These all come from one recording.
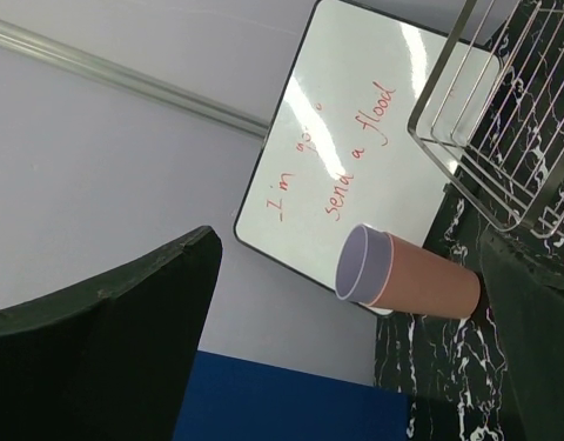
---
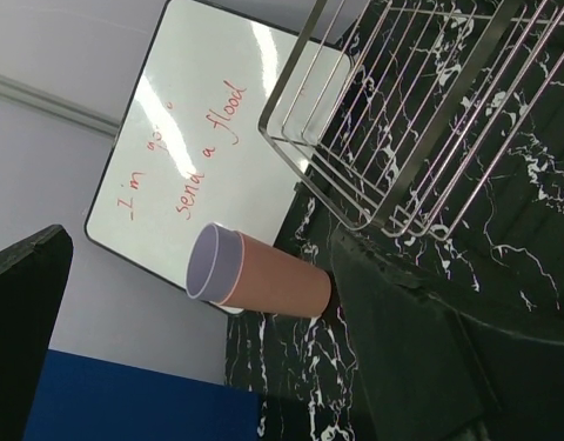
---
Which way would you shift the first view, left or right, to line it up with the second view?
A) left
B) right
A

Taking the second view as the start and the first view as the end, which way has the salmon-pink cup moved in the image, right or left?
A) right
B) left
A

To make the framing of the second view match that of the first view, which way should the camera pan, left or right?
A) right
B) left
B

